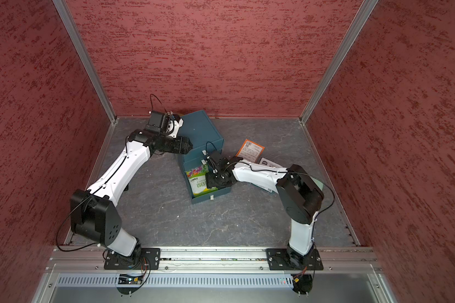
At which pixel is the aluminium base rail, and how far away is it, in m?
(175, 260), 0.767 m
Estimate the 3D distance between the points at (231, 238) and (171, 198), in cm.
30.8
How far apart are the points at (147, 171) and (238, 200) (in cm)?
46.0
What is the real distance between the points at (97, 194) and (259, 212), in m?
0.682
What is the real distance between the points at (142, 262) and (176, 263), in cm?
12.3
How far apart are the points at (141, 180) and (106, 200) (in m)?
0.540
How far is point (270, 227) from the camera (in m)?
0.834
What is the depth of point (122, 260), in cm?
69.5
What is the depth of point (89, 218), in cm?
46.1
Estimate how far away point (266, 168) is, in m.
0.584
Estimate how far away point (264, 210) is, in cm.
87.8
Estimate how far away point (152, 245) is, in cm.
79.0
